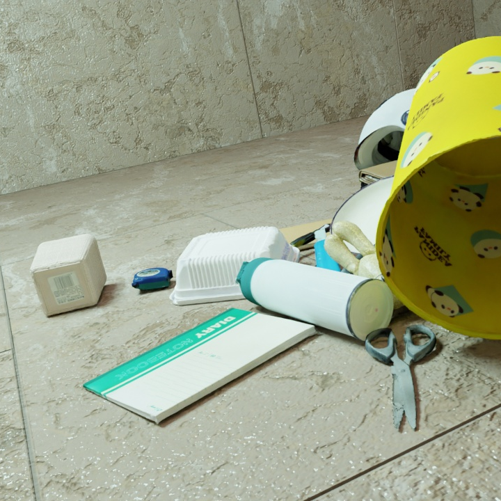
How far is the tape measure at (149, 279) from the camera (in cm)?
97.9
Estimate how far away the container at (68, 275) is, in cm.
96.7
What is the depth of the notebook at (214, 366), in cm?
69.2
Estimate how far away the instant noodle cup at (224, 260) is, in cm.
91.6
